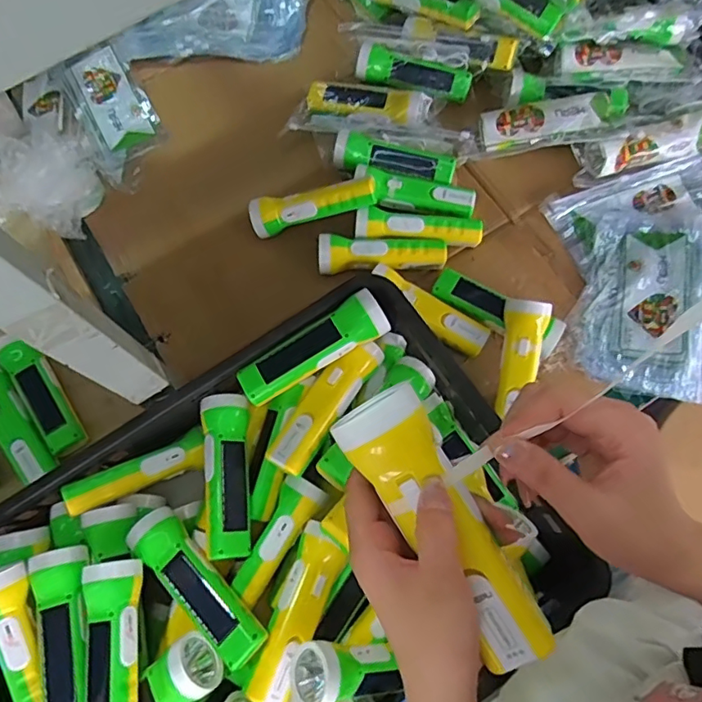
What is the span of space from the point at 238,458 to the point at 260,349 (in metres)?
0.120

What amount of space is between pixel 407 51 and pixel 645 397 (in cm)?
59.1

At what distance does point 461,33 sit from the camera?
2.589 ft

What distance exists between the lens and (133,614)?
0.503 m

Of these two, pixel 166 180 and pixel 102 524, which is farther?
pixel 166 180

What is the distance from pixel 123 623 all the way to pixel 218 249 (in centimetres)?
47.4

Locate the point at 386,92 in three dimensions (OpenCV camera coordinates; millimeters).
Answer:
(51, -372, 777)

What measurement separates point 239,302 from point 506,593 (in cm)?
54.4

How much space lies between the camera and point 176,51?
84.4 centimetres

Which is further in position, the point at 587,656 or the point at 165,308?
the point at 165,308

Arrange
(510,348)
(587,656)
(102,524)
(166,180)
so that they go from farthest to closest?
(166,180)
(510,348)
(102,524)
(587,656)

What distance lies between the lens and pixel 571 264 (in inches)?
29.00

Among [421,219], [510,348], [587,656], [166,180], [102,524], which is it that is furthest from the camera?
[166,180]

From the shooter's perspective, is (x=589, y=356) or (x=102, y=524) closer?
(x=102, y=524)

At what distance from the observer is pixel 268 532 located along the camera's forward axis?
0.560 meters

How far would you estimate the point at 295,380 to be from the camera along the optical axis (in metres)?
0.574

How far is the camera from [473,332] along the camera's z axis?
677 mm

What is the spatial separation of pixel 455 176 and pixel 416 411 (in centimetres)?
57.4

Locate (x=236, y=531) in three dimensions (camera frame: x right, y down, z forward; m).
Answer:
(-0.115, 0.182, 0.547)

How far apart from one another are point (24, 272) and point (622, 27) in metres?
0.817

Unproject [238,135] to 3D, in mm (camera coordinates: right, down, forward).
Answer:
(-168, -322, 807)

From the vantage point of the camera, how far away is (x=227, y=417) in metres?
0.582

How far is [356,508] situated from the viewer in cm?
31.4
